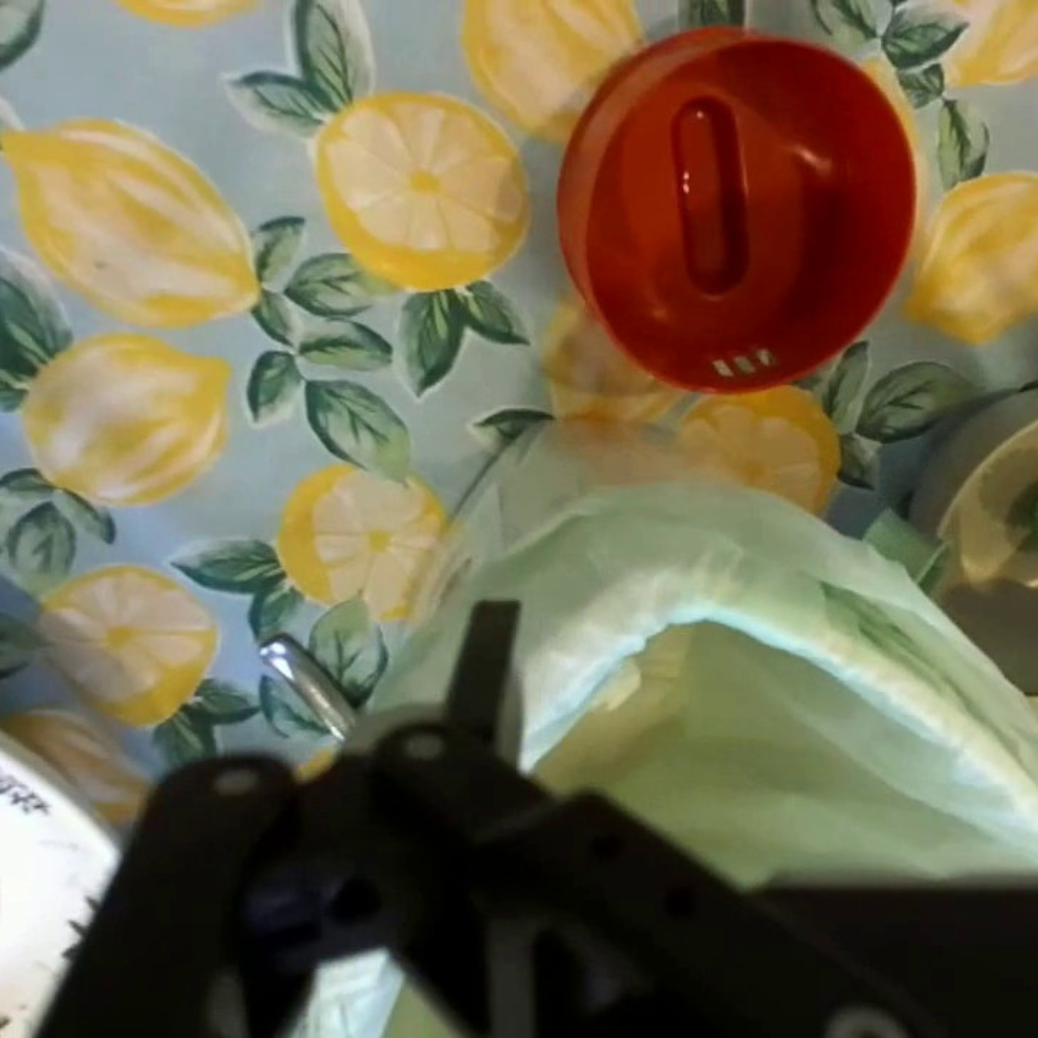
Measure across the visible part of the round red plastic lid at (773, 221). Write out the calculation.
Real size ≈ 12.9 cm
Opposite edges: (560, 178), (907, 249)
Size in the image = √((907 − 560)² + (249 − 178)²) = 354 px
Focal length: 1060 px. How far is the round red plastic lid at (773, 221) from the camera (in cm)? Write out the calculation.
Depth = focal length × real size / size in the image = 1060 × 12.9 / 354 = 38.6 cm
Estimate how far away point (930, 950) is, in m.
0.088
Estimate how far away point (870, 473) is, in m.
0.496
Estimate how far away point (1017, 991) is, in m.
0.084
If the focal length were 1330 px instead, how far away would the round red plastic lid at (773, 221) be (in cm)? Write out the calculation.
Depth = focal length × real size / size in the image = 1330 × 12.9 / 354 = 48.5 cm
